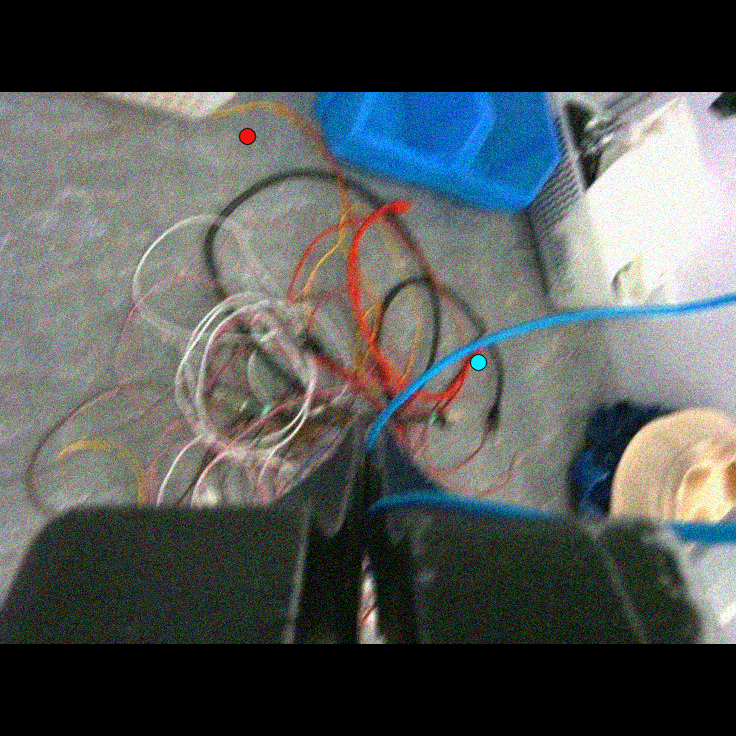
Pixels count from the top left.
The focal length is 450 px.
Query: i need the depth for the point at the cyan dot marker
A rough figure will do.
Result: 0.56m
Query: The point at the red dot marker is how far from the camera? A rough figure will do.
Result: 0.42m
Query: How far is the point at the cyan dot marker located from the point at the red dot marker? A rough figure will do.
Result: 0.36m
